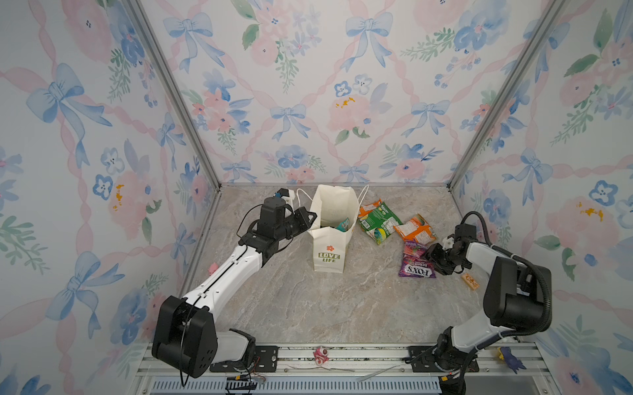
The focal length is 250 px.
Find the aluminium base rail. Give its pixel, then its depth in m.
(355, 368), 0.742 m
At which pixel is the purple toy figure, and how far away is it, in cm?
(505, 355), 74.5 cm
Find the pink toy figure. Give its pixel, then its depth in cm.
(320, 355), 72.1 cm
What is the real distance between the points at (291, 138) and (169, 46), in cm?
50.5
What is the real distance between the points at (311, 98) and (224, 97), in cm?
33.1
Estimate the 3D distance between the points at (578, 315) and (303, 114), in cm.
105.4
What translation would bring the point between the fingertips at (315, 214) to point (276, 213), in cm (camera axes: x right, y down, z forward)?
-9.6, -0.6, -19.1
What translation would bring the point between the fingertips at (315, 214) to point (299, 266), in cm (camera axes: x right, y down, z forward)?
-6.4, 20.4, 13.9
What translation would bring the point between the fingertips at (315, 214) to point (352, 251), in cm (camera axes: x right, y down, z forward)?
14.5, 15.3, 18.6
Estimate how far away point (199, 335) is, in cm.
40.5
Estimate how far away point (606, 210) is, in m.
0.583
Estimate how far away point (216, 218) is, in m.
1.113
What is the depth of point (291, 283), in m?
0.914
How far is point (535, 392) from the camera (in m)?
0.716
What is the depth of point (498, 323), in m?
0.489
